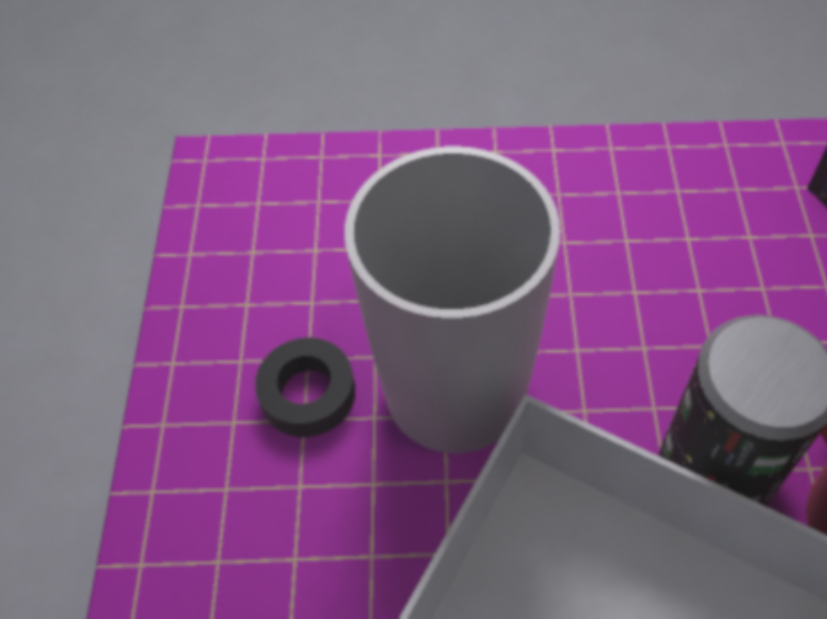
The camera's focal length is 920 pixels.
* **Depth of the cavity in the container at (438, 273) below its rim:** 6.2 in
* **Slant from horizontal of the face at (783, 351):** 0 deg
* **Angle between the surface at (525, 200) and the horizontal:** 89 deg
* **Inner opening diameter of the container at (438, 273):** 3.6 in
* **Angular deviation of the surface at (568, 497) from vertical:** 90 deg
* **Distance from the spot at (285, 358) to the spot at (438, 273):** 4.2 in
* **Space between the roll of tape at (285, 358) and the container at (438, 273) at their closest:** 0.7 in
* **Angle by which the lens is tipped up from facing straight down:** 33 deg
